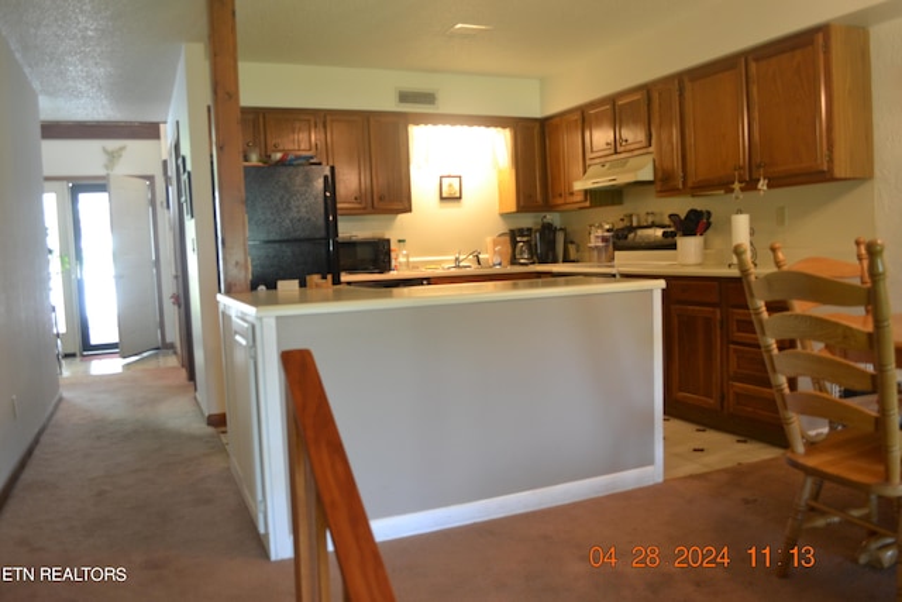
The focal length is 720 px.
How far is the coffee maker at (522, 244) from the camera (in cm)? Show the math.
Endpoints: (520, 227), (524, 264)
Actual size ≈ 31.4 cm
Apparent size = √((524 - 520)² + (264 - 227)²) = 37 px
Depth = focal length · actual size / apparent size = 720 · 31.4 / 37 = 611.0 cm
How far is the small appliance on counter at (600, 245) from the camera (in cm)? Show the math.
Endpoints: (600, 223), (600, 263)
Actual size ≈ 30.8 cm
Apparent size = 263 - 223 = 40 px
Depth = focal length · actual size / apparent size = 720 · 30.8 / 40 = 554.4 cm
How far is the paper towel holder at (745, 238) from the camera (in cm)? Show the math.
Endpoints: (734, 212), (735, 263)
Actual size ≈ 30.8 cm
Apparent size = √((735 - 734)² + (263 - 212)²) = 51 px
Depth = focal length · actual size / apparent size = 720 · 30.8 / 51 = 434.8 cm
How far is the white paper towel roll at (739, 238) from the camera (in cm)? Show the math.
Endpoints: (746, 213), (748, 259)
Actual size ≈ 26.8 cm
Apparent size = √((748 - 746)² + (259 - 213)²) = 46 px
Depth = focal length · actual size / apparent size = 720 · 26.8 / 46 = 419.5 cm
